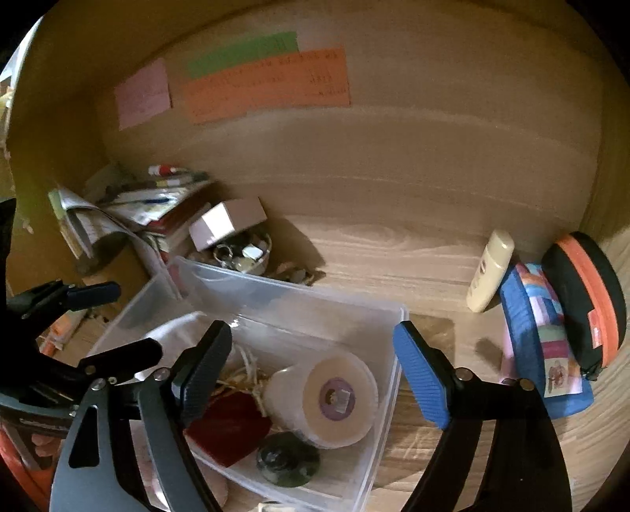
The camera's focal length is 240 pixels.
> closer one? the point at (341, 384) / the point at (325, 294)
The point at (341, 384)
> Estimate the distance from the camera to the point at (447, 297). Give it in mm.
Approx. 272 mm
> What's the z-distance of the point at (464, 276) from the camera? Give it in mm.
Approx. 275 mm
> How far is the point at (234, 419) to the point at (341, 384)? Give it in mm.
Approx. 80 mm
